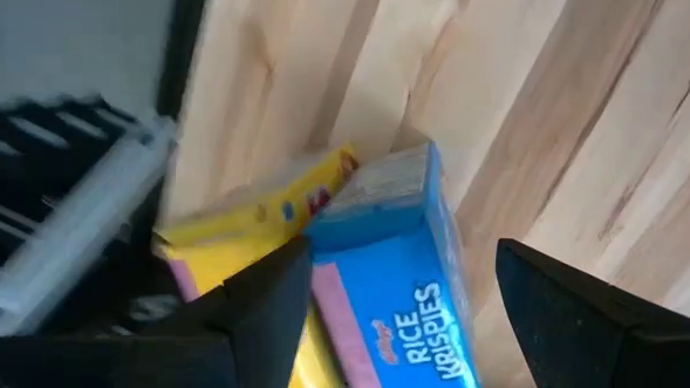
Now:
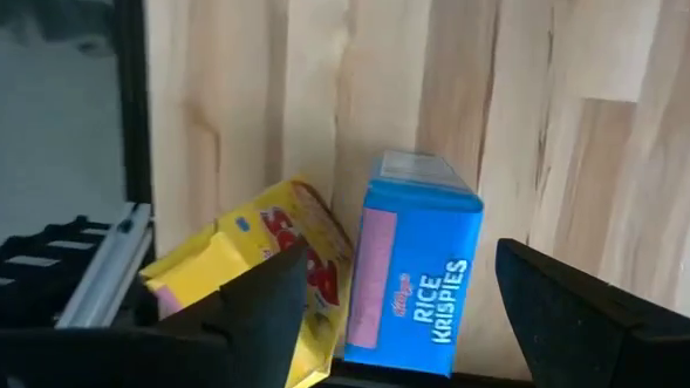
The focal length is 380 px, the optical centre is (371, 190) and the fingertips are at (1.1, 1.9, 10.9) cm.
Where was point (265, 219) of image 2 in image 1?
[310, 204]
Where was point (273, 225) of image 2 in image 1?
[315, 209]
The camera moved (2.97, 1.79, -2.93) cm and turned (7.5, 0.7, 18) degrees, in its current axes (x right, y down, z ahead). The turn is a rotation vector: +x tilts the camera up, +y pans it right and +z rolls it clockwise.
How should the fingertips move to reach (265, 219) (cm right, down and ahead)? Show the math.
Match in image 1: (310, 204)
Lens distortion: small
Without the rotation = (310, 204) rotated by (-7.5, -0.7, -18) degrees = (320, 273)
Shift in x = 320 - 265 = 55 px
Pixels from centre = 320 - 371 = -51 px
Depth = (focal length * move right - pixels from centre * move ahead) / shift = (380 * 2.97 - (-51) * (-2.93)) / 55 = (1128.6 - 149.43) / 55 = 979.17 / 55 = 17.8 cm
Right of the camera = (x - centre x) * depth / focal length = (265 - 371) * 17.8 / 380 = -5.0 cm
Down from the camera = (y - centre y) * depth / focal length = (219 - 190) * 17.8 / 380 = 1.4 cm
From the fingertips = (right, down, depth) - fingertips = (-5.0, 1.4, 17.8) - (1.1, 1.9, 10.9) = (-6.1, -0.5, 6.9) cm
Between the fingers? no
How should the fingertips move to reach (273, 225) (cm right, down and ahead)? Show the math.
Match in image 1: (315, 209)
Lens distortion: small
Without the rotation = (315, 209) rotated by (-7.5, -0.7, -18) degrees = (326, 276)
Shift in x = 326 - 273 = 53 px
Pixels from centre = 326 - 371 = -45 px
Depth = (focal length * move right - pixels from centre * move ahead) / shift = (380 * 2.97 - (-45) * (-2.93)) / 53 = (1128.6 - 131.85) / 53 = 996.75 / 53 = 18.8 cm
Right of the camera = (x - centre x) * depth / focal length = (273 - 371) * 18.8 / 380 = -4.8 cm
Down from the camera = (y - centre y) * depth / focal length = (225 - 190) * 18.8 / 380 = 1.7 cm
From the fingertips = (right, down, depth) - fingertips = (-4.8, 1.7, 18.8) - (1.1, 1.9, 10.9) = (-5.9, -0.2, 7.9) cm
Between the fingers? no
